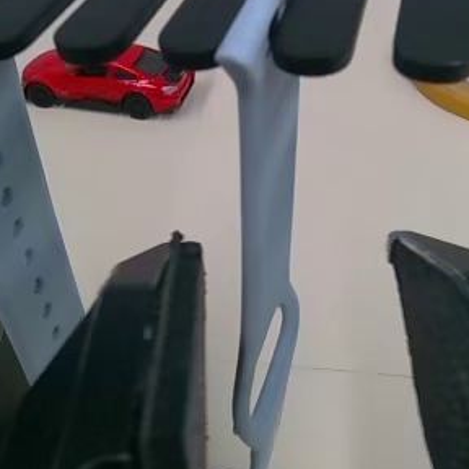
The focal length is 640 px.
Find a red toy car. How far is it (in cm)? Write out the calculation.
Location: (135, 83)
Opposite edges: (27, 68), (190, 88)
Apparent size = √((190 - 27)² + (88 - 68)²) = 164 px
Physical size ≈ 9.7 cm
Distance from the camera = focal length × physical size / apparent size = 640 × 9.7 / 164 = 37.9 cm
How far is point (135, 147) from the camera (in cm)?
33.8
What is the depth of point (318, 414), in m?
0.215
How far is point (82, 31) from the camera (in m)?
0.063
